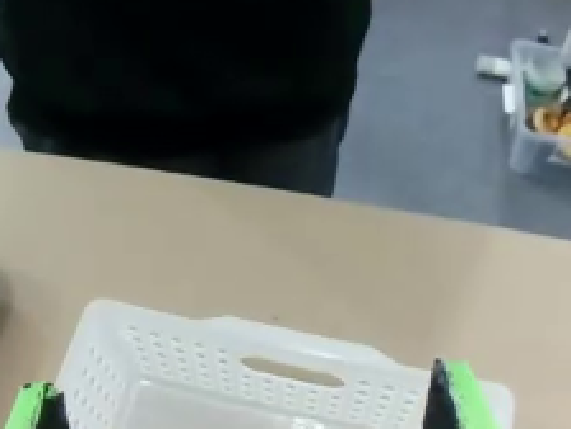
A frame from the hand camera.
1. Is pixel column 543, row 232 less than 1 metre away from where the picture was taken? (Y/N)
N
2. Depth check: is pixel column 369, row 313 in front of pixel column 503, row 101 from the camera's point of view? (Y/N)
Y
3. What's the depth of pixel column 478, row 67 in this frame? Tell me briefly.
About 1.81 metres.
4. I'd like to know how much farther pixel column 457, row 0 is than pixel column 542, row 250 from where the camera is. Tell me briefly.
Just about 1.61 metres.
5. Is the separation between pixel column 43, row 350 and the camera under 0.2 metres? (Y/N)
N
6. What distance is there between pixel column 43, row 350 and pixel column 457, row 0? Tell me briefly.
Just about 1.98 metres.
